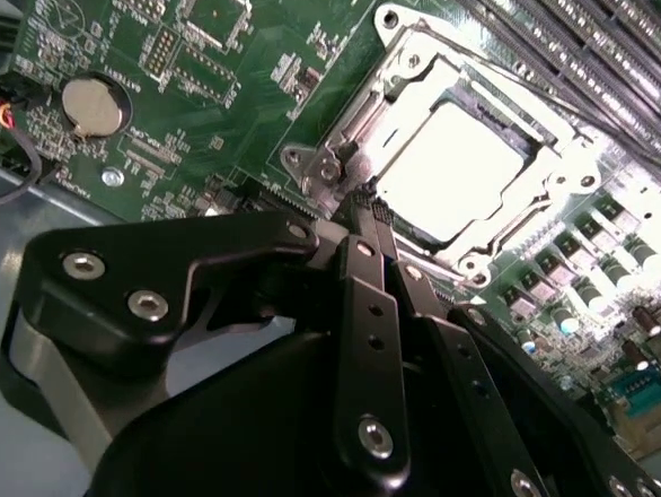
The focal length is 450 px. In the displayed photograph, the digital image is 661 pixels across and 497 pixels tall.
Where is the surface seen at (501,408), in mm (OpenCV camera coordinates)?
(32, 30, 83)

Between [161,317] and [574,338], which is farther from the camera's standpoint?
[574,338]

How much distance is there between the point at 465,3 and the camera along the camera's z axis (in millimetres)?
132

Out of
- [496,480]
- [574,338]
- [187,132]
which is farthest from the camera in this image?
[574,338]

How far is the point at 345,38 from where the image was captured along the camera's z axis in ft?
0.462

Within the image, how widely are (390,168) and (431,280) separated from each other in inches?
2.29

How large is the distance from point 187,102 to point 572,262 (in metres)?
0.160

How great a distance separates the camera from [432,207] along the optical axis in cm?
16.4

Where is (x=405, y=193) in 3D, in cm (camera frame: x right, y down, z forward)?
(2.7, -2.0, 16.1)

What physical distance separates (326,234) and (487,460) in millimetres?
77

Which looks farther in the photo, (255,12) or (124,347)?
(255,12)

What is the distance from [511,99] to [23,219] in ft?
0.571

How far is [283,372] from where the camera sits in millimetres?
79

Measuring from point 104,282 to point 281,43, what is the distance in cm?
10.2

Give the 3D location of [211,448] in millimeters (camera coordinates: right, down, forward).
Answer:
(-16, 27, 61)

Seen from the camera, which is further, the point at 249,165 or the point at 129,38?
the point at 249,165

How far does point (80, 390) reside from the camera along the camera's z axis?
67 millimetres

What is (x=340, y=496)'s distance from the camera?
0.062m

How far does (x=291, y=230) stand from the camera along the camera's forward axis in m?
0.114

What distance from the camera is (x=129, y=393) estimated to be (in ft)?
0.228

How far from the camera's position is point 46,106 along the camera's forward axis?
0.508 feet

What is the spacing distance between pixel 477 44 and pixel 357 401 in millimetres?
121

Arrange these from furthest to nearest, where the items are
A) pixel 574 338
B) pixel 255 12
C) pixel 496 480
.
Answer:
pixel 574 338 → pixel 255 12 → pixel 496 480
